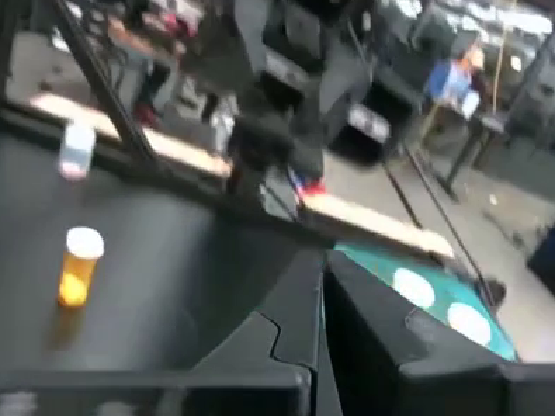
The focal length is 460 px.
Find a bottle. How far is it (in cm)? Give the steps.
Pixel: (77, 148)
Edges: (69, 178), (83, 124)
Size in pixels = sqrt((83 - 69)^2 + (178 - 124)^2) = 56 px
Actual size ≈ 6.9 cm
Distance = focal length * actual size / size in pixels = 460 * 6.9 / 56 = 56.7 cm
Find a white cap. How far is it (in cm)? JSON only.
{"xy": [83, 239], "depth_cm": 36.5}
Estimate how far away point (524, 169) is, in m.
4.488
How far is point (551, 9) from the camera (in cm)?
400.4
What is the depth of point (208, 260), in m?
0.516
